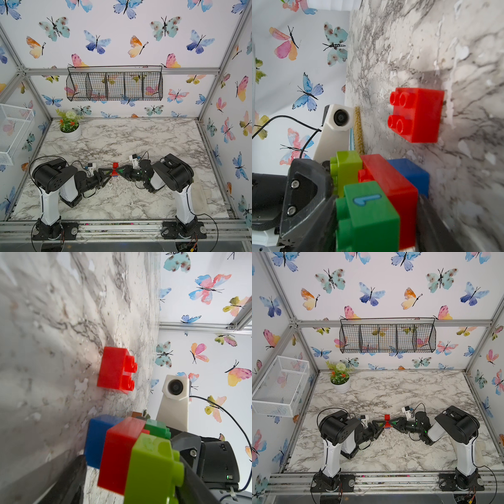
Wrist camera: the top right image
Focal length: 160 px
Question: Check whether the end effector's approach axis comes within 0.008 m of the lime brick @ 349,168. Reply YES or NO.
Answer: NO

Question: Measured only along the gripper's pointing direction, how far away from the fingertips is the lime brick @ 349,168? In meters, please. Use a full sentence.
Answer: The forward distance from the fingertips along the gripper's axis to the lime brick @ 349,168 is 0.027 m.

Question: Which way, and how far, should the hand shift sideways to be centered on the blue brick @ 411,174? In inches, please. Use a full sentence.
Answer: The lateral move that lines the hand up with the blue brick @ 411,174 is 1.0 in right.

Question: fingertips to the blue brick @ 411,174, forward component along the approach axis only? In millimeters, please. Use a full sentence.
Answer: For the fingertips to be even with the blue brick @ 411,174, the arm must advance 16 mm.

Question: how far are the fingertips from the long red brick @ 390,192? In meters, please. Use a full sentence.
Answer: The separation between the fingertips and the long red brick @ 390,192 measures 0.021 m.

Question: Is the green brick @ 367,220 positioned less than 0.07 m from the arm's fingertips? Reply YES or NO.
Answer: YES

